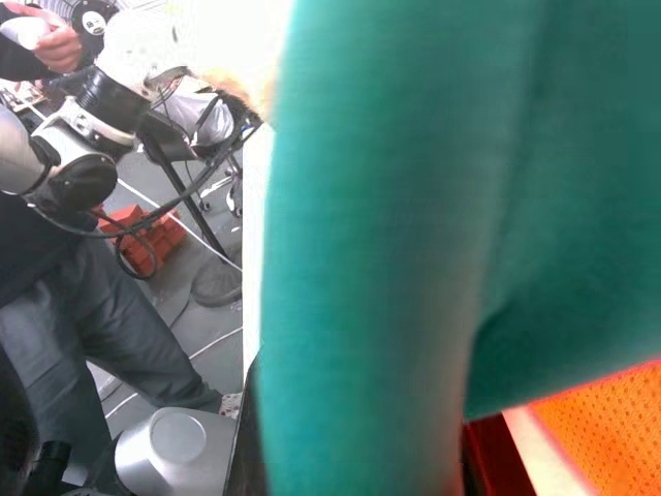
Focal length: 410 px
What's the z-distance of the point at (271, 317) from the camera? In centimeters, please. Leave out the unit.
5.6
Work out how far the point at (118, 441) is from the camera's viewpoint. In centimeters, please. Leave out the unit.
37.6
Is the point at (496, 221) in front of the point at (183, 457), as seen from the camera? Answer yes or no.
yes
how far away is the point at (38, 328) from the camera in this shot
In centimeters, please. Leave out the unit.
61.4
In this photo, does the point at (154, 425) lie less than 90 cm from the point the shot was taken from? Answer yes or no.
yes
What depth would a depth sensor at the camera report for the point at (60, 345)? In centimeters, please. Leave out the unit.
64.6
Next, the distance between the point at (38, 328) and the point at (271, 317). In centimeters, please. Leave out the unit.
71.2
